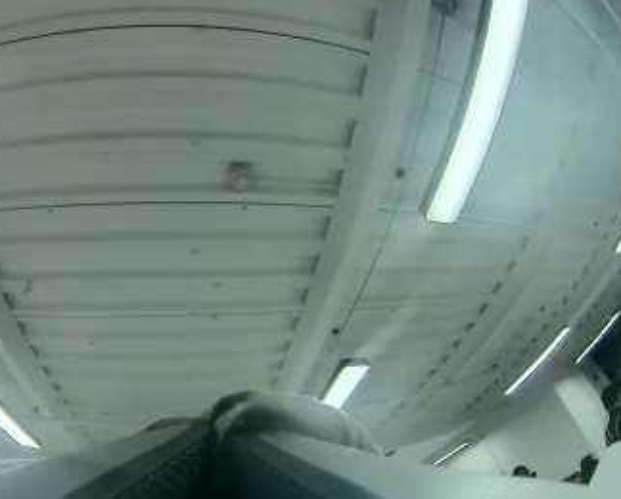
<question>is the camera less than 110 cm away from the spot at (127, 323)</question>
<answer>no</answer>
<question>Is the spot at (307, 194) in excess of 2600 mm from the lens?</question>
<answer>no</answer>
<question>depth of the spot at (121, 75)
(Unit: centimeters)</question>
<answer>approximately 83.0 cm</answer>
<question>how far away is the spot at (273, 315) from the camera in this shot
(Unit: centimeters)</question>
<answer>approximately 174.9 cm</answer>
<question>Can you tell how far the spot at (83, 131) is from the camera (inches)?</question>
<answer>approximately 33.8 in</answer>
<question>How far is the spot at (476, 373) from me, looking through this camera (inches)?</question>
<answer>approximately 130.6 in</answer>
